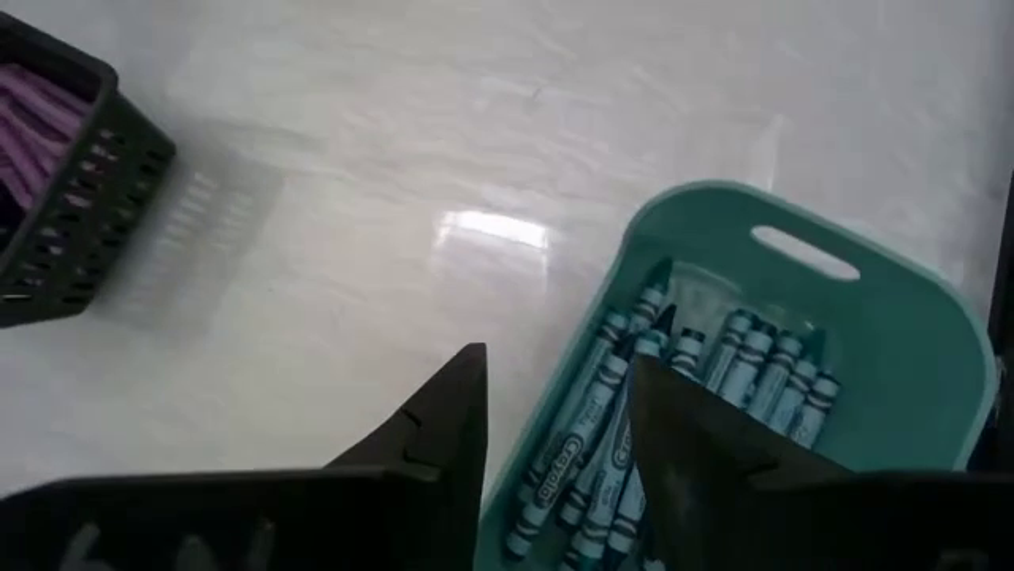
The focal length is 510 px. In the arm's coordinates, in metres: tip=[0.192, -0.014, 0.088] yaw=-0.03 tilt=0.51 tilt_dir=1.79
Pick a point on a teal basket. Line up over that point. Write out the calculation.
Teal basket: at (900, 381)
Going straight down, the gripper lands at: (569, 368)
Gap right in the image ≈ 0.103 m
Gap up in the image ≈ -0.003 m
Image right, in the arm's axes = (cos(yaw), sin(yaw)) = (cos(-0.03), sin(-0.03)) = (1.000, -0.030)
Image up, in the arm's axes = (-sin(yaw), cos(yaw)) = (0.030, 1.000)
Move = gap right * image right + gap up * image up = 0.103 * (1.000, -0.030) + (-0.003) * (0.030, 1.000) = (0.103, -0.006) m
Goal = tip + move = (0.192, -0.014) + (0.103, -0.006) = (0.295, -0.020) m
Length of the move = sqrt(0.103^2 + (-0.006)^2) = 0.103 m
Lined up before moving (within 0.02 m)? 0.103 >= 0.02, so no
